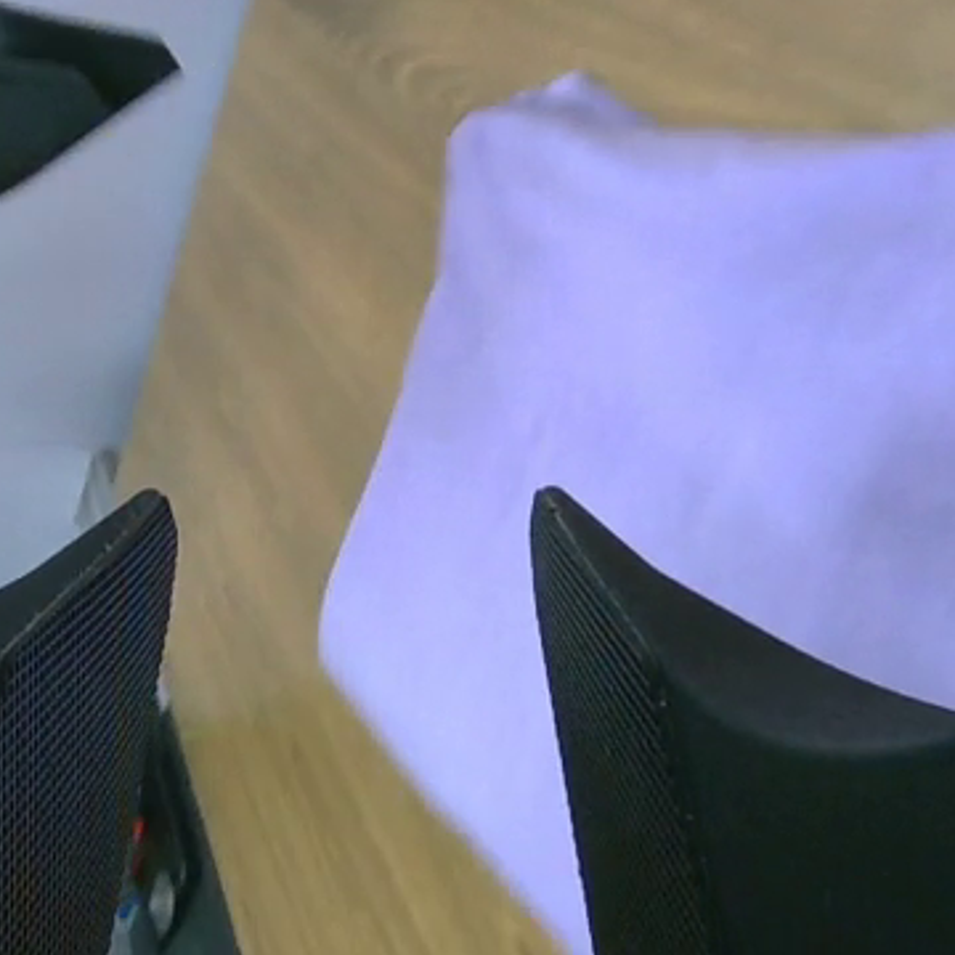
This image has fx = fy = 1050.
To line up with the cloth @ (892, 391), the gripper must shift right.
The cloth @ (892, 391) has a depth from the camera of 215 millimetres.
